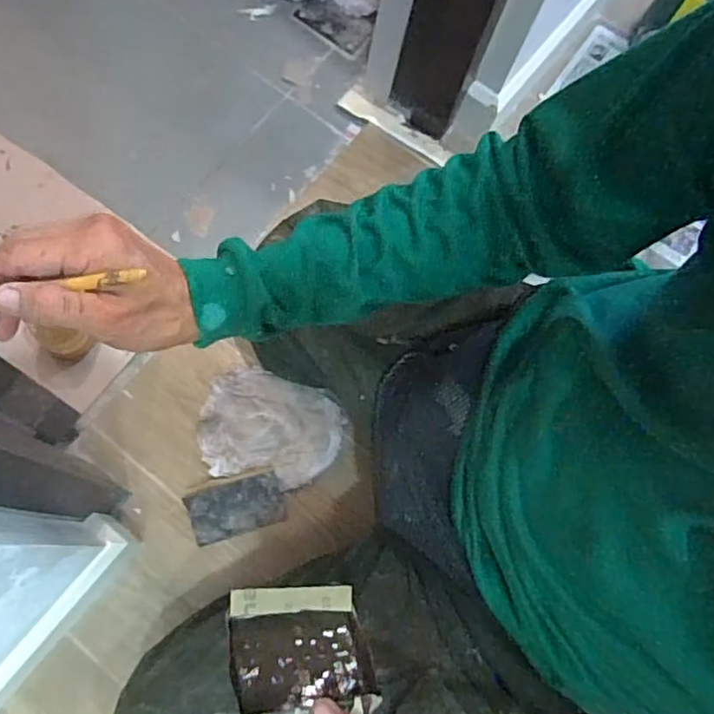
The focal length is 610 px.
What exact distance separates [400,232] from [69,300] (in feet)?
0.664

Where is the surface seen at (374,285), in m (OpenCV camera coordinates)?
(0.009, -0.045, 0.397)

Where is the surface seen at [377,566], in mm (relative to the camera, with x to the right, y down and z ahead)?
(16, 185, 530)

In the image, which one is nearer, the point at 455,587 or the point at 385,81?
the point at 455,587

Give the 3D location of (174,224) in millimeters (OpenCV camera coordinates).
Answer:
(-271, -194, 875)

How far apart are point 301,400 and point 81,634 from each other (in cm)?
39.3

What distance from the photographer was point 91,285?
12.55 inches

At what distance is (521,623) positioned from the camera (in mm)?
432

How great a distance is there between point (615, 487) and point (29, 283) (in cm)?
34.7

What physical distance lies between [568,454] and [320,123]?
0.733 meters

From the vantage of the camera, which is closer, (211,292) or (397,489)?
(211,292)

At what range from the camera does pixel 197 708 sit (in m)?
0.489

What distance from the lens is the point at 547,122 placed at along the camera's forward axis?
0.369 metres

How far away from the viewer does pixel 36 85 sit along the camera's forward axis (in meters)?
0.920

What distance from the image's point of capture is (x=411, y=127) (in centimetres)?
95.7

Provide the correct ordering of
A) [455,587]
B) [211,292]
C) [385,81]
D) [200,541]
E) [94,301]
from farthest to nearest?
[385,81], [200,541], [455,587], [211,292], [94,301]

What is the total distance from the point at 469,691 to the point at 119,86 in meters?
0.958

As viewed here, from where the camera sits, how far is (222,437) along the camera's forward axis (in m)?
0.755

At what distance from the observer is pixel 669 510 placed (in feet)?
1.111

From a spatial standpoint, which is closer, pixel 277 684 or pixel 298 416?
pixel 277 684

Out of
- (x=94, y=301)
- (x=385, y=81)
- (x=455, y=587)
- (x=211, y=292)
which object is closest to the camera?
(x=94, y=301)

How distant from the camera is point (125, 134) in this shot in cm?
91.1

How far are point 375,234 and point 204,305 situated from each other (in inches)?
4.55
